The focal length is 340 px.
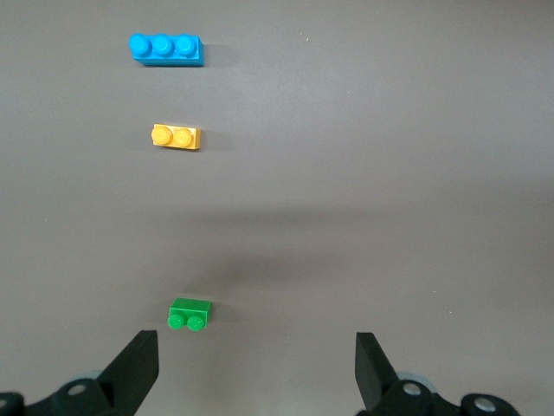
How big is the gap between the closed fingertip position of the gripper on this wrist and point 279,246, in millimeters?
411

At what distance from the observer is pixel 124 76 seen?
1.682ft

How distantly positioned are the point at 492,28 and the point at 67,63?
0.654 m

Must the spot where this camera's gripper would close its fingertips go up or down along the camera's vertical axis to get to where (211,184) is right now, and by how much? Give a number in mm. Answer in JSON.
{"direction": "up", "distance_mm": 107}

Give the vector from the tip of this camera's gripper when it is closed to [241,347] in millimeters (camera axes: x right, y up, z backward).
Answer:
(-59, -185, -447)

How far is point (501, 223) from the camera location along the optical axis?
0.579 metres

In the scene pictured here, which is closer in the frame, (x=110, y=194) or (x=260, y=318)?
(x=110, y=194)

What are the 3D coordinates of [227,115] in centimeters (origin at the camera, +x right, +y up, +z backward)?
(-8.3, 15.2, -53.0)

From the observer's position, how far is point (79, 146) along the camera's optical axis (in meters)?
0.531

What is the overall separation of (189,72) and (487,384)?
78.2cm

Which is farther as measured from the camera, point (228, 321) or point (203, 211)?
point (228, 321)

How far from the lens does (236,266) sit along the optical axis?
0.580m

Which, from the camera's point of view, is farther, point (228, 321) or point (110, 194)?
point (228, 321)

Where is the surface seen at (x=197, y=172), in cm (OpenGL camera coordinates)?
(-13.3, 6.5, -54.6)

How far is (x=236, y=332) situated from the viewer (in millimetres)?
605

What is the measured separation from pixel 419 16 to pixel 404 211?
0.304 m

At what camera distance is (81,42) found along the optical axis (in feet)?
1.642

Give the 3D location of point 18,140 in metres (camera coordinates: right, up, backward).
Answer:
(-0.413, 0.112, -0.525)

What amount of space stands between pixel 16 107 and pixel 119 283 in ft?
1.054

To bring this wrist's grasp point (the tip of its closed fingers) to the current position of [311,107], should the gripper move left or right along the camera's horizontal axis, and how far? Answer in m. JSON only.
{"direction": "right", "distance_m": 0.060}

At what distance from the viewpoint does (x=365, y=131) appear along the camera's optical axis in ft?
1.774

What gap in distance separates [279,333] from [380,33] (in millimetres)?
527

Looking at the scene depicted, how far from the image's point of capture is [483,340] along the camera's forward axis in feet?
2.047

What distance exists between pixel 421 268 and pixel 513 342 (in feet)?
0.801

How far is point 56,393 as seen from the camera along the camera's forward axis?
0.331 ft
